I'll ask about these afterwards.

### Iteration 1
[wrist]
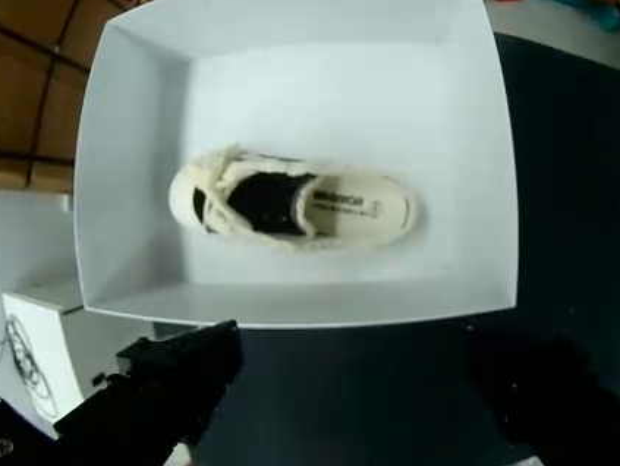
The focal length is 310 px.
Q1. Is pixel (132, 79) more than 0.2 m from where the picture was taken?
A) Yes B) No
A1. A) Yes

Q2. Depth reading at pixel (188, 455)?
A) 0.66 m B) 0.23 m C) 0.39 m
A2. C) 0.39 m

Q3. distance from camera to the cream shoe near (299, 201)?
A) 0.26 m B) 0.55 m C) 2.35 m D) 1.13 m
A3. A) 0.26 m

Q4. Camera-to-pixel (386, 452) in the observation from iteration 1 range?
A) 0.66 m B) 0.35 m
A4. B) 0.35 m


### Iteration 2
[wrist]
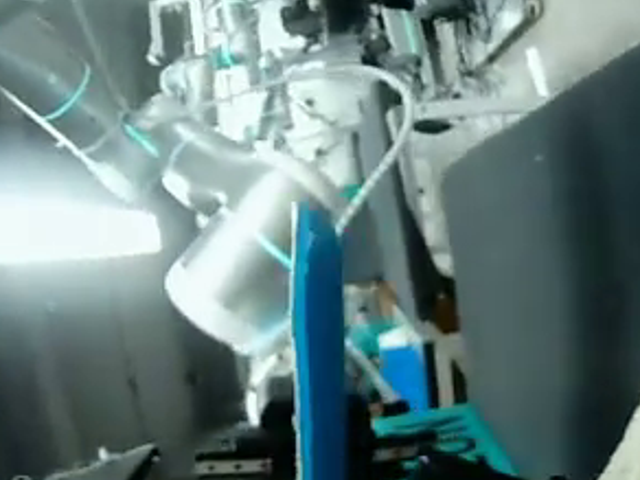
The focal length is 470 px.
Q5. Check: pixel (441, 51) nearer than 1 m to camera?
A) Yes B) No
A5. B) No


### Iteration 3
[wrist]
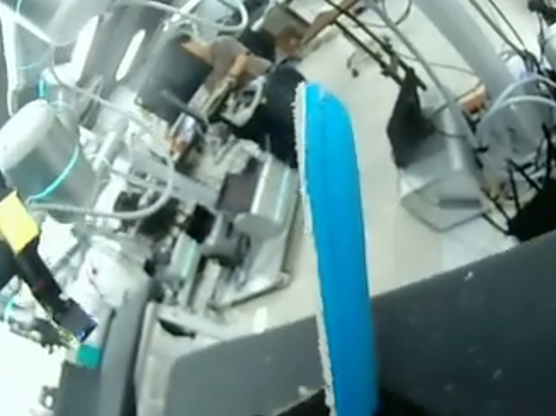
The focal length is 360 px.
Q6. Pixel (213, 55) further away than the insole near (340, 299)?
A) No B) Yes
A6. B) Yes


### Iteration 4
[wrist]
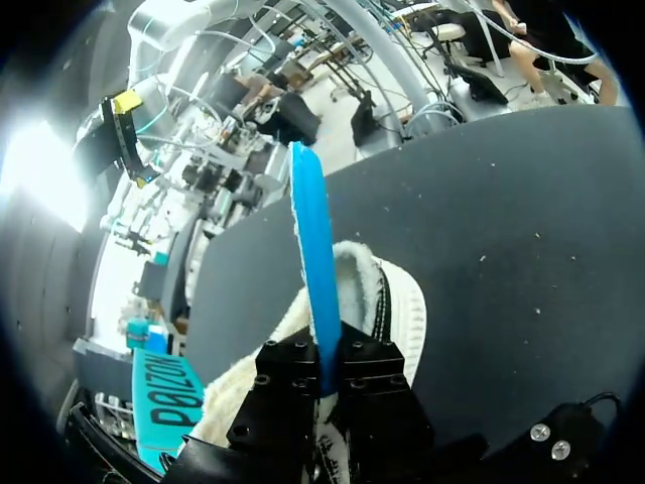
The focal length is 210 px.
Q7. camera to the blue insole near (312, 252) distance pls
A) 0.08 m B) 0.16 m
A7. A) 0.08 m

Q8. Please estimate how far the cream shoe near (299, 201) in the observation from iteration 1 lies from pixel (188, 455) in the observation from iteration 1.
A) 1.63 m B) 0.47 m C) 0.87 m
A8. B) 0.47 m

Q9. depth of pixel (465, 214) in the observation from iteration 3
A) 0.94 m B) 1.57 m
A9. A) 0.94 m

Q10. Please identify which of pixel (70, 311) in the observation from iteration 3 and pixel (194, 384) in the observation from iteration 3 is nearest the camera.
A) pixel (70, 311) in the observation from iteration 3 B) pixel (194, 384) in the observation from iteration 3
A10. A) pixel (70, 311) in the observation from iteration 3

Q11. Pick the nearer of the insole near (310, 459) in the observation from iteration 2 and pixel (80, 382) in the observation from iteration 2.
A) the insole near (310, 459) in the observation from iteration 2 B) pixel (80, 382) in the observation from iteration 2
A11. A) the insole near (310, 459) in the observation from iteration 2

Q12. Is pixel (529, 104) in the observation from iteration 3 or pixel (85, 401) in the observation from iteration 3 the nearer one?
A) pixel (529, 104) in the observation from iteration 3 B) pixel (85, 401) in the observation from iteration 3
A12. A) pixel (529, 104) in the observation from iteration 3

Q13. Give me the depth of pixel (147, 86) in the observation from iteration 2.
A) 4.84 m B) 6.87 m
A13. A) 4.84 m

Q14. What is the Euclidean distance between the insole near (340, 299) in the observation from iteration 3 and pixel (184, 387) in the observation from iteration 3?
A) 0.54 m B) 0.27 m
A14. A) 0.54 m

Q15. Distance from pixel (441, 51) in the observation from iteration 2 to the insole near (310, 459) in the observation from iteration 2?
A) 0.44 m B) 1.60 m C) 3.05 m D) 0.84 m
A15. C) 3.05 m

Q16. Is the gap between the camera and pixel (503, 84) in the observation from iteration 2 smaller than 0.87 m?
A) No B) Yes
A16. A) No

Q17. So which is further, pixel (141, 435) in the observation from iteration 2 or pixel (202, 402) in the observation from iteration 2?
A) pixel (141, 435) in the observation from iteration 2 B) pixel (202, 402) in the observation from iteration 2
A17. B) pixel (202, 402) in the observation from iteration 2

